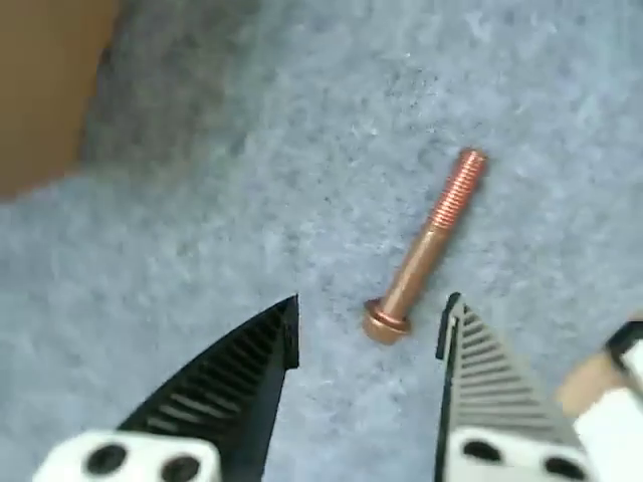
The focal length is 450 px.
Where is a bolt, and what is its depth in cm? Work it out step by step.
Pixel: (435, 232)
Edge pixels: (376, 340), (469, 148)
Apparent span = √((469 − 376)² + (340 − 148)²) = 213 px
Physical span ≈ 7.9 cm
Distance from the camera = focal length × physical span ÷ apparent span = 450 × 7.9 ÷ 213 = 16.7 cm
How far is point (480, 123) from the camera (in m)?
0.14
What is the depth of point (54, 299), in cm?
17.9
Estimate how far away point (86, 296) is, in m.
0.18
